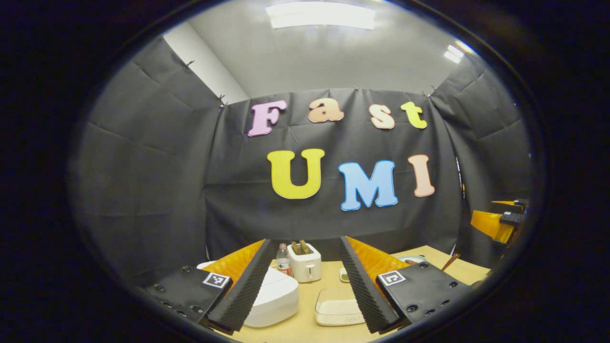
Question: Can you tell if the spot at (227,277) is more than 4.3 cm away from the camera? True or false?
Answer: True.

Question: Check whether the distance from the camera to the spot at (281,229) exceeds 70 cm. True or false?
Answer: True.

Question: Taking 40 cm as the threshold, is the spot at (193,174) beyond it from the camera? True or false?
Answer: True.

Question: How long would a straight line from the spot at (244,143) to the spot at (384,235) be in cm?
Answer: 116.1 cm.

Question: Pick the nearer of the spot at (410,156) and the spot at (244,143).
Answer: The spot at (410,156).

